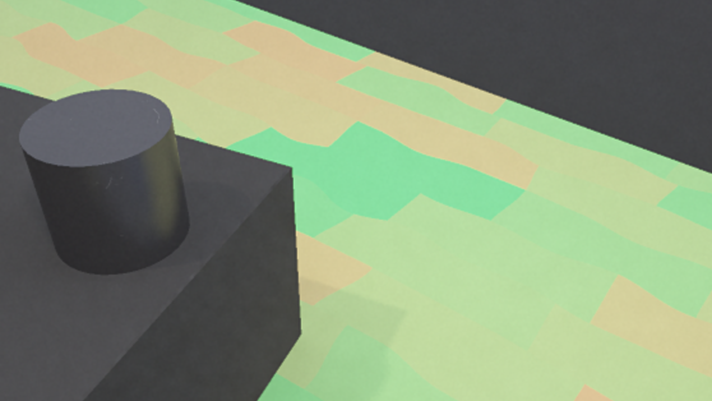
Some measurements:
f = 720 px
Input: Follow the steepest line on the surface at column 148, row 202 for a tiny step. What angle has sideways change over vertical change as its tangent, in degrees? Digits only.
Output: 0
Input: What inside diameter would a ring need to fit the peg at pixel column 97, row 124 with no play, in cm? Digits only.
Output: 3.0
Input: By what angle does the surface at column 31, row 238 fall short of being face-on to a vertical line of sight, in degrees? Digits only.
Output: 0
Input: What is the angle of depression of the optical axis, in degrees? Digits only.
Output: 39
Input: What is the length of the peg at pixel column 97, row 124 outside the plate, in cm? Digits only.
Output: 2.9
